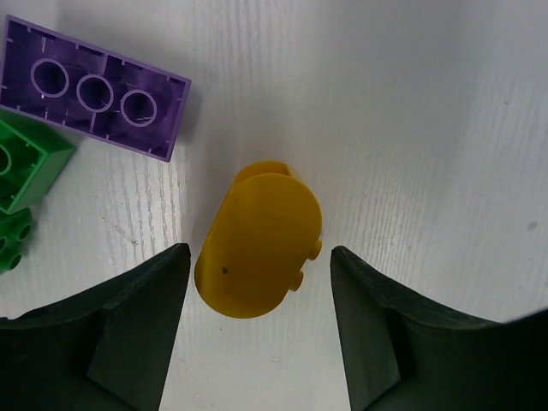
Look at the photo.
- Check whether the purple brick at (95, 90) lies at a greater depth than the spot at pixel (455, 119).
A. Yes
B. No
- B. No
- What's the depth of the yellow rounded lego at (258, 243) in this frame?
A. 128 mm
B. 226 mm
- A. 128 mm
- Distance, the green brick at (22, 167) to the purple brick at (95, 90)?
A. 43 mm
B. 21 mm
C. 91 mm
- A. 43 mm
